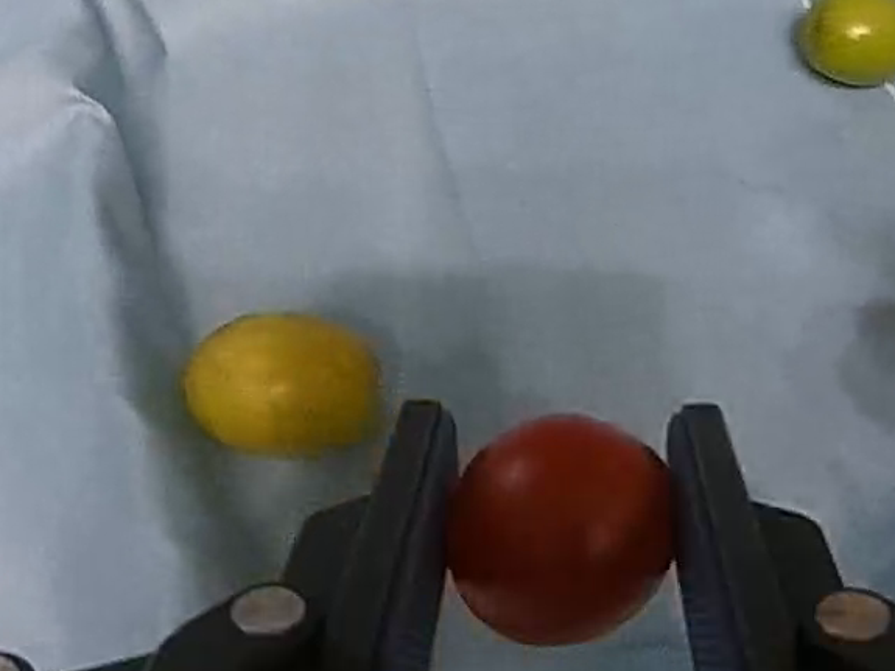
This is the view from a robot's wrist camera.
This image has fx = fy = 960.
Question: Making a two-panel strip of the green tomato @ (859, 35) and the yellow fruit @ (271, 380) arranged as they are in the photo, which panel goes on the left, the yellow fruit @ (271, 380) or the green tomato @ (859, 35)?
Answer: The yellow fruit.

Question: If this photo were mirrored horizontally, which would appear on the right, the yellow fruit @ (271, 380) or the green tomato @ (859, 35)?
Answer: The yellow fruit.

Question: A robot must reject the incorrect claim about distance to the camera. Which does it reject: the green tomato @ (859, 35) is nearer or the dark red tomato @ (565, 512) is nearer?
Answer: The green tomato is nearer.

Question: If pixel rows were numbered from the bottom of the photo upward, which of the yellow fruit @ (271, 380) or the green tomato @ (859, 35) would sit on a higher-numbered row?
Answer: The green tomato.

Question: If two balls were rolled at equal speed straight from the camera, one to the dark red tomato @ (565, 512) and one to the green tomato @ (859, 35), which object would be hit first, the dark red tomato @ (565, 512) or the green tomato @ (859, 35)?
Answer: The dark red tomato.

